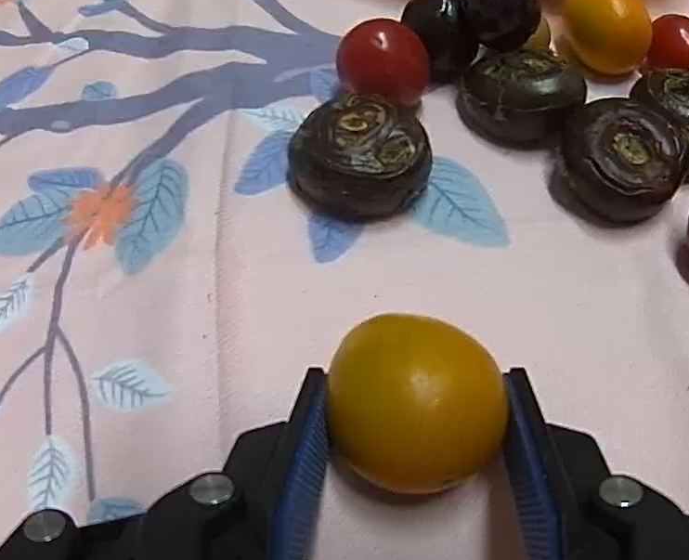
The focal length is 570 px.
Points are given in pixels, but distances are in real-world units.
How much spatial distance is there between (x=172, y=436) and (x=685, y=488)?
12.2cm

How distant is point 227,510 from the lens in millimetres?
78

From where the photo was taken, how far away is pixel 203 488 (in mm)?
81

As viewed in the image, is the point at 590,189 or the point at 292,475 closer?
the point at 292,475

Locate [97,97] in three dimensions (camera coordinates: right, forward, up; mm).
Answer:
(-101, 205, 70)

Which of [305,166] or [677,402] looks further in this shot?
[305,166]

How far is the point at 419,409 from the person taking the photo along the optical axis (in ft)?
0.324

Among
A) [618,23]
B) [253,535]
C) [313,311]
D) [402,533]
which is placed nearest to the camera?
[253,535]

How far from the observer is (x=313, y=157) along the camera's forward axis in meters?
0.156

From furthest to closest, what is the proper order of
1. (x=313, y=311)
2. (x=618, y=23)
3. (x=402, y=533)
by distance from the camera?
1. (x=618, y=23)
2. (x=313, y=311)
3. (x=402, y=533)

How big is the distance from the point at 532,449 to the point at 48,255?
0.148 metres

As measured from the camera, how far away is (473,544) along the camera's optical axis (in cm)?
11.1

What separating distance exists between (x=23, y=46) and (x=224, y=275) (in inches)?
7.63

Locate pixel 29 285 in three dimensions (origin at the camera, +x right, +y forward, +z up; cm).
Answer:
(-9.7, 15.6, -0.3)

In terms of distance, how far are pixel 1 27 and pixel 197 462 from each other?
0.276m

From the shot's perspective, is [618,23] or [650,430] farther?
[618,23]

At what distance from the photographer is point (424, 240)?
15.8 centimetres

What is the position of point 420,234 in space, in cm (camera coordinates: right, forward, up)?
(2.1, 15.9, 1.3)

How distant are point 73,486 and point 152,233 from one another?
0.077 metres

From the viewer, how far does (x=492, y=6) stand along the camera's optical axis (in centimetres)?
16.4

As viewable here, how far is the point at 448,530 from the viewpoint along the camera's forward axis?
0.372ft

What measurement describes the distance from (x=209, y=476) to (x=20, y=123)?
0.188 metres

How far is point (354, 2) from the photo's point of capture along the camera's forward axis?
0.758 feet
